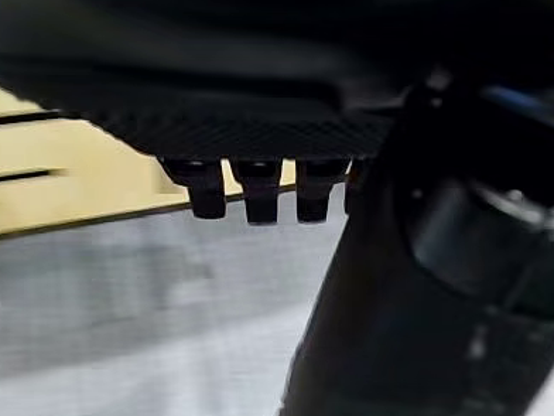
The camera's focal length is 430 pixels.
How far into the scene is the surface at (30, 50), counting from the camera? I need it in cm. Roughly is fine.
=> The surface at (30, 50) sits about 6 cm away.
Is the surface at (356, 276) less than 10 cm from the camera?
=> yes
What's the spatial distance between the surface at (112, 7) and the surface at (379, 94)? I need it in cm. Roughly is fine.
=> The distance is about 3 cm.
